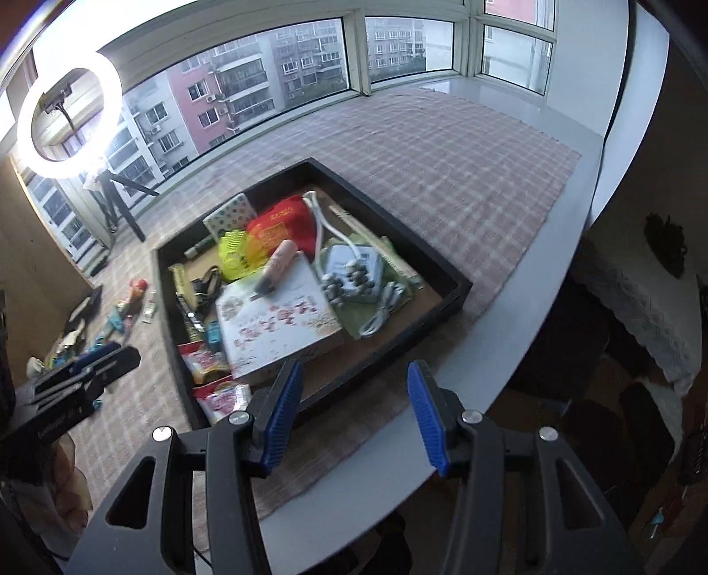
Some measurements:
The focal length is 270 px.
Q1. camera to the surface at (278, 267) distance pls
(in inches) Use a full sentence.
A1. The picture puts the surface at (278, 267) at a depth of 11.5 inches.

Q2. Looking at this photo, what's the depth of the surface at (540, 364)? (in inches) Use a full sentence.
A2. Relative to the camera, the surface at (540, 364) sits at a depth of 20.3 inches.

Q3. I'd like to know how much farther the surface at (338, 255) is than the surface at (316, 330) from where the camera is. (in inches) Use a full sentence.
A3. The front-to-back separation from the surface at (316, 330) back to the surface at (338, 255) is 2.4 inches.

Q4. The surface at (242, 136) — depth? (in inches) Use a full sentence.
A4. From the look of it, the surface at (242, 136) is 24.1 inches from the camera.

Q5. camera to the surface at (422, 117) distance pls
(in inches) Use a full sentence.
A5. The estimated depth of the surface at (422, 117) from the camera is 23.8 inches.

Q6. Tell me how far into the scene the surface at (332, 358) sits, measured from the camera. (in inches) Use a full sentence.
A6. The surface at (332, 358) has a depth from the camera of 11.4 inches.

